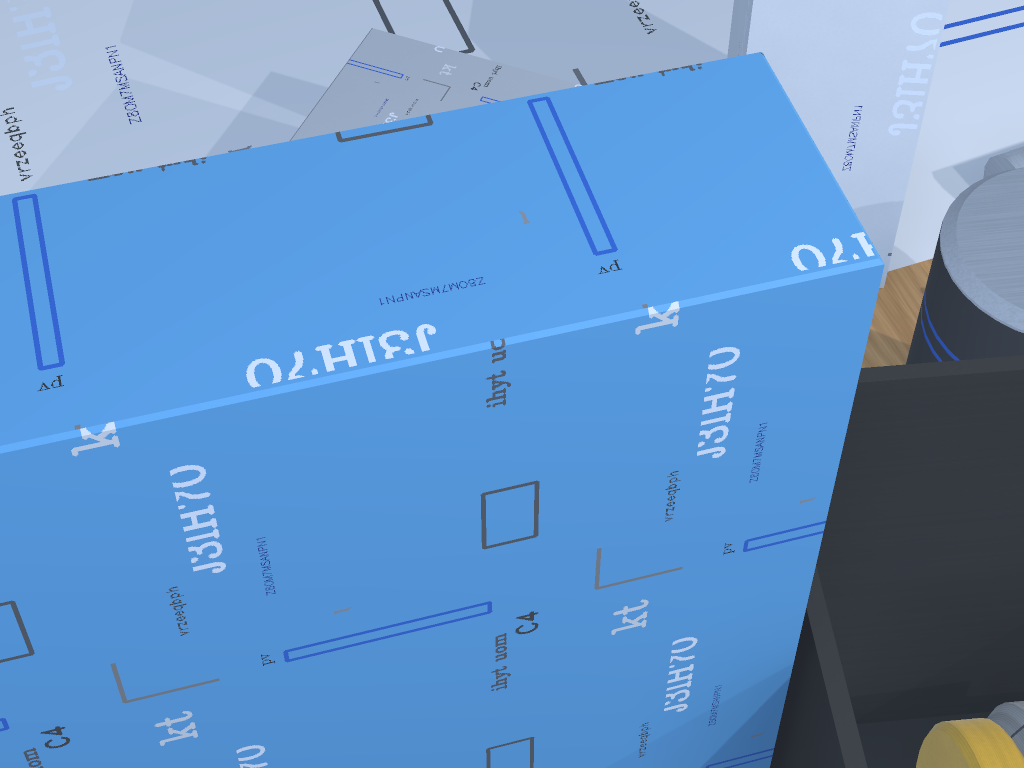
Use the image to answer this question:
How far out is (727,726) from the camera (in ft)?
1.30

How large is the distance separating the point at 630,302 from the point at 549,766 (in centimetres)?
14.1

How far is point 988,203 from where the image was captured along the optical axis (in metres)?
0.55

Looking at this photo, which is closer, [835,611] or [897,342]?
[835,611]

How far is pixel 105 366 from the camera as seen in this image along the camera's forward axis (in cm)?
27.5

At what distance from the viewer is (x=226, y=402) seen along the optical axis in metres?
0.27

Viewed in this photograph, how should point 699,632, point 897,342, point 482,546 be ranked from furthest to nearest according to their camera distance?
1. point 897,342
2. point 699,632
3. point 482,546

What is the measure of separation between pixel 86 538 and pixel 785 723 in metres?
0.20

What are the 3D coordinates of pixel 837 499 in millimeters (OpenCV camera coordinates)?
(84, 30, 465)

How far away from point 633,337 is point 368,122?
1.182 ft

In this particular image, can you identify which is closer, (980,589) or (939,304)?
(980,589)

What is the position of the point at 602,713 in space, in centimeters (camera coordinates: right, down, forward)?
(1.9, 6.9, 37.7)

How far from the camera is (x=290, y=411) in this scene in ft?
0.91

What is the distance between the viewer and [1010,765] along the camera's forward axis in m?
0.46

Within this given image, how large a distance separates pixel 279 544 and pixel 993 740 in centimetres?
24.3

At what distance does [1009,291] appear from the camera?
1.739ft

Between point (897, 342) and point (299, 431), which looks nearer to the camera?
point (299, 431)

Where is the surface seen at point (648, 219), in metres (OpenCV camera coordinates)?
(0.022, -0.027, 0.296)

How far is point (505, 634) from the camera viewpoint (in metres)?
0.34

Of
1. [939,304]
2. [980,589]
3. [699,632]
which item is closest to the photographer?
[699,632]

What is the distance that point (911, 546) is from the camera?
0.49 meters

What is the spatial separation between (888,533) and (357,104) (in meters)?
0.26

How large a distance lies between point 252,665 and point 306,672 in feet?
0.04
